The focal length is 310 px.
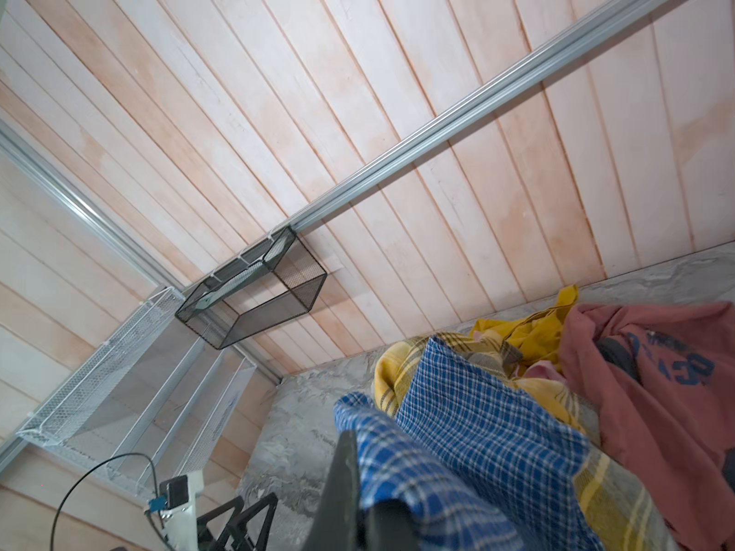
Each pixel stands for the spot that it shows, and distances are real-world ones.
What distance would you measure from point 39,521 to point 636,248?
113.2 centimetres

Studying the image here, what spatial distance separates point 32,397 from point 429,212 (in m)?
0.835

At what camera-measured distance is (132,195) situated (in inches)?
27.86

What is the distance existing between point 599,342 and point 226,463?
2.924ft

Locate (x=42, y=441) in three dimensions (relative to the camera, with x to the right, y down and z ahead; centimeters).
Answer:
(-56.3, 27.0, 52.2)

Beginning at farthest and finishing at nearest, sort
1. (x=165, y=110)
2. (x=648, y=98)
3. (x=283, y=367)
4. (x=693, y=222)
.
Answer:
(x=283, y=367), (x=165, y=110), (x=693, y=222), (x=648, y=98)

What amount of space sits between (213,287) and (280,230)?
0.731 feet

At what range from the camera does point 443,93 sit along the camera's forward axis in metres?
0.463

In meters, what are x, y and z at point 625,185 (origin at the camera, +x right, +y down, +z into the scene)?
(0.398, -0.131, 0.489)

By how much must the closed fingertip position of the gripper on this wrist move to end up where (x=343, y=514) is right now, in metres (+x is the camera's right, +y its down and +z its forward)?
(-0.001, -0.003, -0.032)

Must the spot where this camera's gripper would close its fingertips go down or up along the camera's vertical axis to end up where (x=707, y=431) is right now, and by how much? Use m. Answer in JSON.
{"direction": "down", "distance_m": 0.099}

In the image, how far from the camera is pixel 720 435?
0.333 meters

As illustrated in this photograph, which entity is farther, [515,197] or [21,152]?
[21,152]

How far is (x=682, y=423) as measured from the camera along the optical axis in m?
0.337

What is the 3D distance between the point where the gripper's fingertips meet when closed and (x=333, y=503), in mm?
28

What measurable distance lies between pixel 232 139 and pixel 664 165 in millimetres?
708

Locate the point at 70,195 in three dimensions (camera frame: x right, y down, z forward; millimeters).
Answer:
(-703, -178, 705)

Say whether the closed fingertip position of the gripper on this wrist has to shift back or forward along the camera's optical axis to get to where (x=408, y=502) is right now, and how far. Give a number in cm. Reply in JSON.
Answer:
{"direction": "back", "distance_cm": 3.1}

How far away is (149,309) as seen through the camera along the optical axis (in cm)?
71.4

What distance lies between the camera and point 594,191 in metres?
0.503

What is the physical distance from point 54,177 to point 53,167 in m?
0.032

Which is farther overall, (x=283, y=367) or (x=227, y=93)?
(x=283, y=367)

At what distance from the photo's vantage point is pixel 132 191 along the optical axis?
0.699 meters

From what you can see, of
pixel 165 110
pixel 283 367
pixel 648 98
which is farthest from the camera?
pixel 283 367

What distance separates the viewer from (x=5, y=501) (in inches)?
20.23

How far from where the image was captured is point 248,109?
54.1 cm
